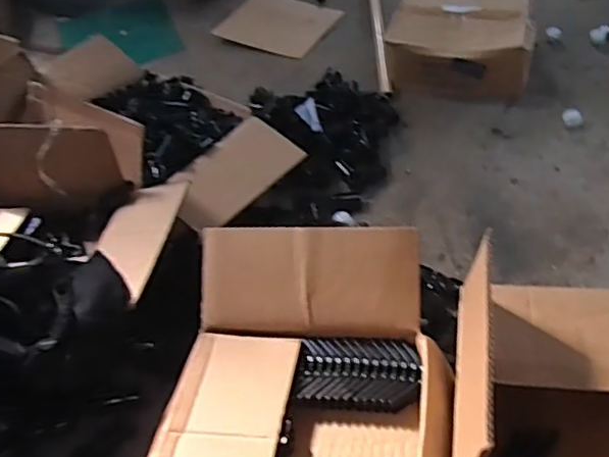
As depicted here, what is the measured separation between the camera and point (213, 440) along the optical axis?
770mm

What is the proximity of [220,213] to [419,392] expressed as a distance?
0.473m

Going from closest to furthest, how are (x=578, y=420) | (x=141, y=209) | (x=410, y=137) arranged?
(x=578, y=420), (x=141, y=209), (x=410, y=137)

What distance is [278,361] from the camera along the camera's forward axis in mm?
813

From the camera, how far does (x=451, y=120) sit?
124.3 centimetres

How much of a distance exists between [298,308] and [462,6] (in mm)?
845

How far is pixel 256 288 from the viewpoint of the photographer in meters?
0.842

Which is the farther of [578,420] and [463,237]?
[463,237]

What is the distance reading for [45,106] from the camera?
1.149 m

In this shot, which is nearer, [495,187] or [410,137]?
[495,187]

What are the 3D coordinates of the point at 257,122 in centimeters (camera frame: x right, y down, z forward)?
(-8.8, -21.1, 116.2)

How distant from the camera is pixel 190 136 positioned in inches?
44.73

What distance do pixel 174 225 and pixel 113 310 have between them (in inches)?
7.26

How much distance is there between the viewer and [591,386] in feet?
2.310

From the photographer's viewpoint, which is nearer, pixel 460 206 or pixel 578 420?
pixel 578 420

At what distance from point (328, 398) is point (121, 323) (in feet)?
0.974

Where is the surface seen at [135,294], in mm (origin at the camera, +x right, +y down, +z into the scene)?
(-225, 84, 869)

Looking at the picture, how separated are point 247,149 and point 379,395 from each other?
0.538m

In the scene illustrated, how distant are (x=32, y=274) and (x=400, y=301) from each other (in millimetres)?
530

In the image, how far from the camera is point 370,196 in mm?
1148

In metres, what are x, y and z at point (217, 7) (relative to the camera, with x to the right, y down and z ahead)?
(-0.256, -0.669, 1.756)

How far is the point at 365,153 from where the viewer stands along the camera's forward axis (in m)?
1.170

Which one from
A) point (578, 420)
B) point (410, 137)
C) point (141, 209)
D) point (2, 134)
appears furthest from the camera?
point (410, 137)
